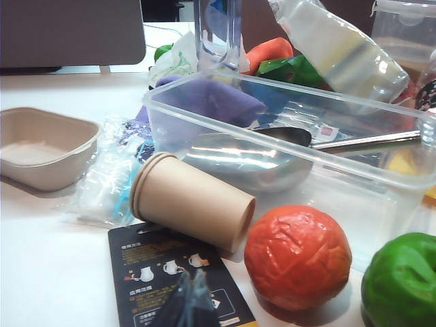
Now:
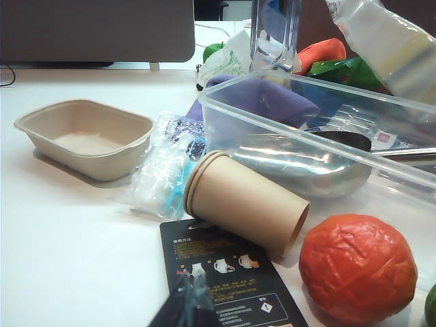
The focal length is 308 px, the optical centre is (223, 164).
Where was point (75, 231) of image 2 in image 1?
[17, 245]
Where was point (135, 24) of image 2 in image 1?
[80, 27]
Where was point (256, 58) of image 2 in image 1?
[202, 58]
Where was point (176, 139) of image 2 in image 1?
[125, 143]
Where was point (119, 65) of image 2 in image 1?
[68, 69]
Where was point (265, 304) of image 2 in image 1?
[213, 301]
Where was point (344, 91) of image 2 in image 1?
[287, 89]
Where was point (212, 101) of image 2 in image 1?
[157, 103]
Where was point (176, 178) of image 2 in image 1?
[124, 183]
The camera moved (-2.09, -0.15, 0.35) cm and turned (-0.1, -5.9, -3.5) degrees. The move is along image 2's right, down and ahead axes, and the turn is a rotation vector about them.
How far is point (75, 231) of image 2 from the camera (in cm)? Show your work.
In image 1: (17, 245)
Lens distortion: small
With the camera's turn undone = (17, 245) rotated by (0.1, 5.9, 3.5) degrees = (56, 229)
Parallax in x = 56 - 75 = -19 px
Pixels from centre = 56 - 223 = -167 px
Depth = (focal length · move right - pixels from centre · move ahead) / parallax = (308 · (-2.09) - (-167) · 0.35) / (-19) = (-643.72 - (-58.45)) / (-19) = -585.27 / (-19) = 30.8 cm
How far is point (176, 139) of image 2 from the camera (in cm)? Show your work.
In image 1: (125, 143)
Lens distortion: small
With the camera's turn undone = (125, 143) rotated by (0.1, 5.9, 3.5) degrees = (160, 138)
Parallax in x = 160 - 176 = -16 px
Pixels from centre = 160 - 223 = -63 px
Depth = (focal length · move right - pixels from centre · move ahead) / parallax = (308 · (-2.09) - (-63) · 0.35) / (-16) = (-643.72 - (-22.05)) / (-16) = -621.67 / (-16) = 38.9 cm
